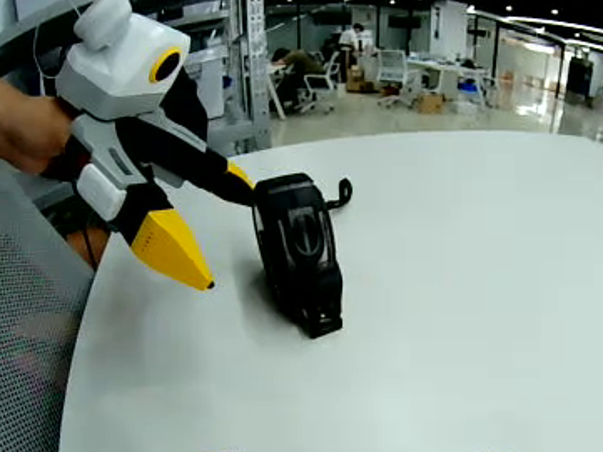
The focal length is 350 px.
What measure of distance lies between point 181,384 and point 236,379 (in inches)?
1.42

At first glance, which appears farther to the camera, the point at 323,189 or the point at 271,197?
the point at 323,189

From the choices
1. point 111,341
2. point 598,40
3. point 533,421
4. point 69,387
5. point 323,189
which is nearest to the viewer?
point 533,421

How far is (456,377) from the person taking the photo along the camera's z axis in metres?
0.18

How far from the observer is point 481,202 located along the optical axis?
0.37 meters

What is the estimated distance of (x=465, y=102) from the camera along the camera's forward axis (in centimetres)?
385.6

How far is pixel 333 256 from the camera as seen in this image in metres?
0.23

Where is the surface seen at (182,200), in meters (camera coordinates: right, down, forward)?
(-0.160, -0.037, 0.459)

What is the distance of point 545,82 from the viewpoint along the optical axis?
438.2 cm

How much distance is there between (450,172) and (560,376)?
0.34 metres

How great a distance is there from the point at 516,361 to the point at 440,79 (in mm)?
4371

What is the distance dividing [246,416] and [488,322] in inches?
6.73

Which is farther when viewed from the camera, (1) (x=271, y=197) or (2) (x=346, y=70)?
(2) (x=346, y=70)

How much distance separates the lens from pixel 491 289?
242mm

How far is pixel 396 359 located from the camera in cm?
19.5

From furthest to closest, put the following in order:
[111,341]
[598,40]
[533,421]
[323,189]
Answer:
[598,40] → [323,189] → [111,341] → [533,421]

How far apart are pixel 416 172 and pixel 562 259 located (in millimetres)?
231

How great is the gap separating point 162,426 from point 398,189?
349mm

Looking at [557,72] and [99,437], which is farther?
[557,72]

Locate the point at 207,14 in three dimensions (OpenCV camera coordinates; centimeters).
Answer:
(-53.5, -114.1, 160.4)

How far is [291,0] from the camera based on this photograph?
5.00m

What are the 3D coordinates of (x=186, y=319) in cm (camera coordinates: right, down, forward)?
(-8.6, 6.5, 24.4)

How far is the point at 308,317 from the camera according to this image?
0.22m
